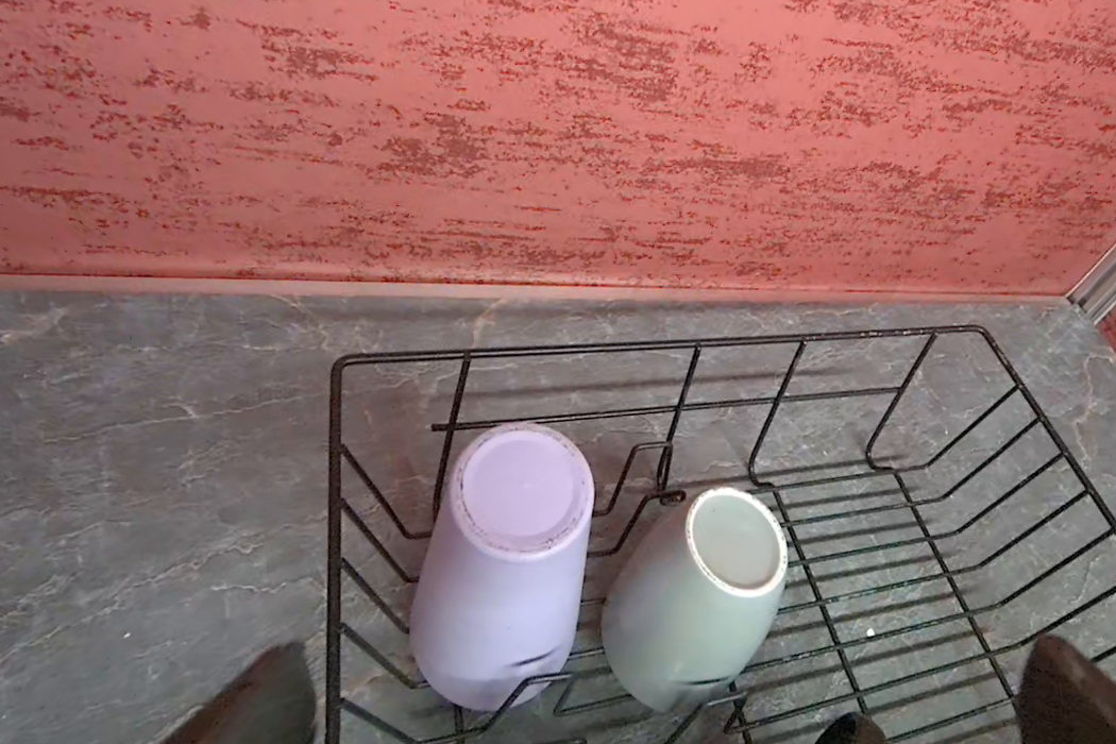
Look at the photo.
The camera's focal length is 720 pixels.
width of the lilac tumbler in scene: 2.6 in
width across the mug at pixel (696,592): 2.9 in
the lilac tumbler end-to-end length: 5.6 in
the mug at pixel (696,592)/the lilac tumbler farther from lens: The mug
